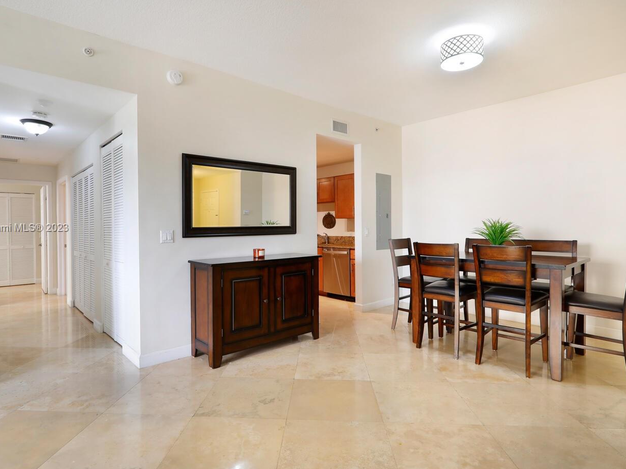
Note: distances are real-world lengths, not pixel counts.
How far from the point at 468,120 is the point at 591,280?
7.68ft

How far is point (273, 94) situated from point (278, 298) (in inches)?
84.6

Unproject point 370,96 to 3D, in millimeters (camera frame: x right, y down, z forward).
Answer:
(657, -1603, 4207)

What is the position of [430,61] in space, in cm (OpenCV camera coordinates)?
(105, -157, 328)

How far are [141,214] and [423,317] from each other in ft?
8.82

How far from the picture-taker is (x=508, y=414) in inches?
89.3

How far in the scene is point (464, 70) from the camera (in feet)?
10.8

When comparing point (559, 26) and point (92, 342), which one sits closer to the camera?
point (559, 26)

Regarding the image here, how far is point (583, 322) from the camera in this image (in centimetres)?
320

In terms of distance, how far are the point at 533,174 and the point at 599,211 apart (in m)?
0.76

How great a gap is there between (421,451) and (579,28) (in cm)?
320

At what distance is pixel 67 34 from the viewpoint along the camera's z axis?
8.38ft

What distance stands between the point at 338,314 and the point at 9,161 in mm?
5773

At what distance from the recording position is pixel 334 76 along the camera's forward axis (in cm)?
358

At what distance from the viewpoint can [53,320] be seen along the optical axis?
451cm

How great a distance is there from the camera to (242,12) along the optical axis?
2.49 meters

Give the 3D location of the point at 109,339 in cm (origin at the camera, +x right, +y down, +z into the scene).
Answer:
(-213, 110, 372)

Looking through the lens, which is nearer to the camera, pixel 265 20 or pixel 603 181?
pixel 265 20

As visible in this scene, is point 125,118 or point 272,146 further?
point 272,146

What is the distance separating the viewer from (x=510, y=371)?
295 centimetres

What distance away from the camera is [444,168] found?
5.08m

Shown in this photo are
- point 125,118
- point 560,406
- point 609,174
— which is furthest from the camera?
point 609,174

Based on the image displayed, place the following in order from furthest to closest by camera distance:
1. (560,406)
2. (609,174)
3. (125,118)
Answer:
(609,174), (125,118), (560,406)
